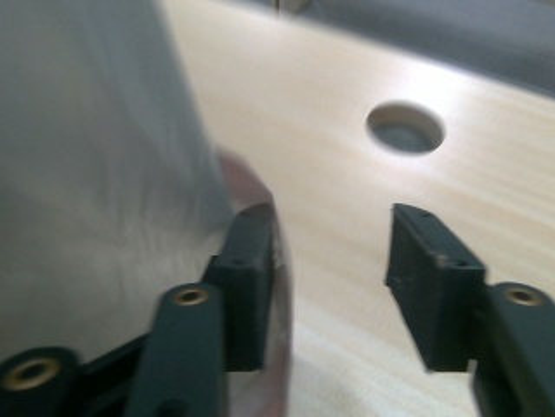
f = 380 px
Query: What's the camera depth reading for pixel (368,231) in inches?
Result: 7.5
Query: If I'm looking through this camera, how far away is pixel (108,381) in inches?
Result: 2.5
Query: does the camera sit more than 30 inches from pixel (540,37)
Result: Yep
